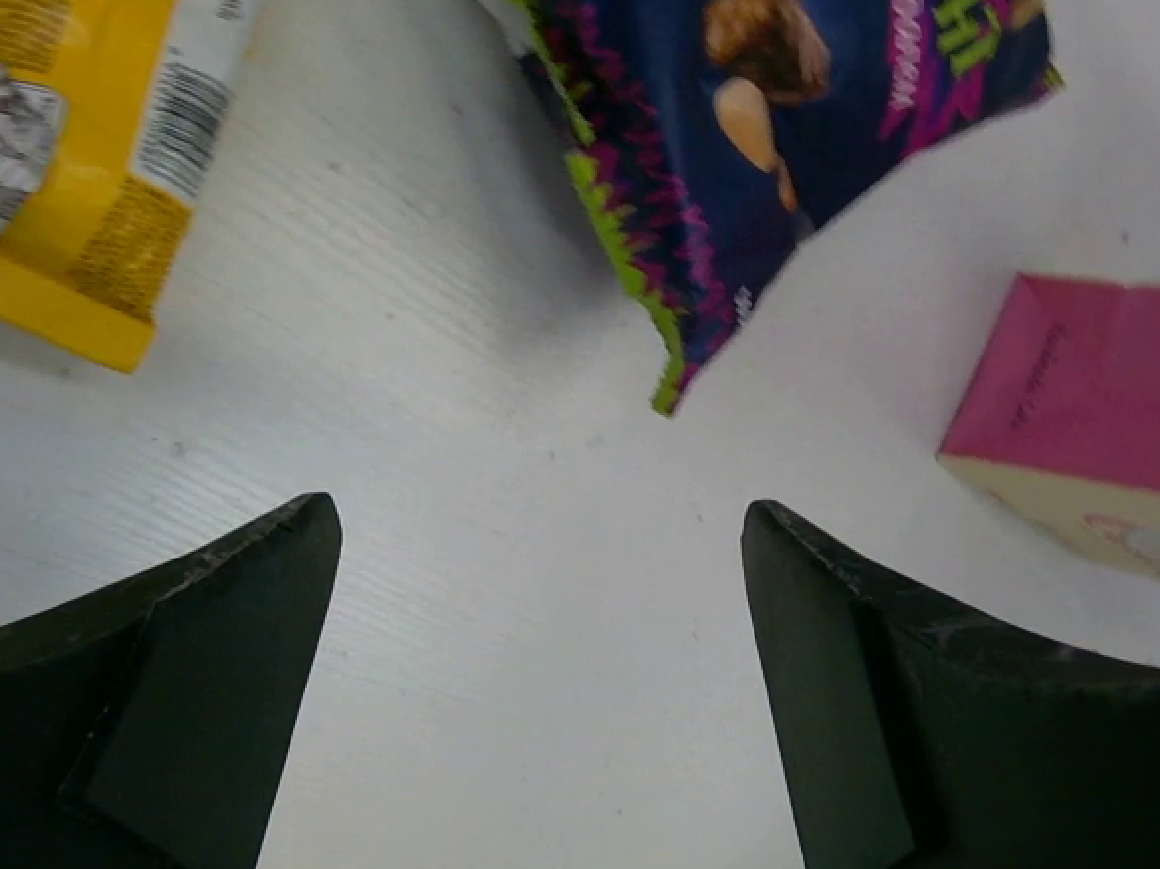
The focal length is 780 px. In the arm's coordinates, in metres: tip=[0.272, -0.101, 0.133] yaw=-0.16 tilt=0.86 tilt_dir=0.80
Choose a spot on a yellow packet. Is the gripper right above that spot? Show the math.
Yellow packet: at (117, 36)
Going straight down, the gripper lands at: (344, 413)
Offset right in the picture ≈ -0.055 m
Offset up in the picture ≈ 0.097 m
Picture right, in the arm's axes = (cos(yaw), sin(yaw)) = (cos(-0.16), sin(-0.16)) = (0.987, -0.159)
Picture up, in the arm's axes = (-sin(yaw), cos(yaw)) = (0.159, 0.987)
Move = offset right × picture right + offset up × picture up = -0.055 × (0.987, -0.159) + 0.097 × (0.159, 0.987) = (-0.039, 0.104) m
Goal = tip + move = (0.272, -0.101) + (-0.039, 0.104) = (0.233, 0.003) m
Distance to move = √((-0.039)² + 0.104²) = 0.111 m
Lined up (within 0.02 m)? 0.111 ≥ 0.02, so no
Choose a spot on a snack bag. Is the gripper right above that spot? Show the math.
Snack bag: at (744, 82)
Going straight down, the gripper lands at: (344, 413)
Offset right in the picture ≈ 0.090 m
Offset up in the picture ≈ 0.095 m
Picture right, in the arm's axes = (cos(yaw), sin(yaw)) = (cos(-0.16), sin(-0.16)) = (0.987, -0.159)
Picture up, in the arm's axes = (-sin(yaw), cos(yaw)) = (0.159, 0.987)
Move = offset right × picture right + offset up × picture up = 0.090 × (0.987, -0.159) + 0.095 × (0.159, 0.987) = (0.104, 0.079) m
Goal = tip + move = (0.272, -0.101) + (0.104, 0.079) = (0.376, -0.022) m
Distance to move = √(0.104² + 0.079²) = 0.131 m
Lined up (within 0.02 m)? 0.131 ≥ 0.02, so no
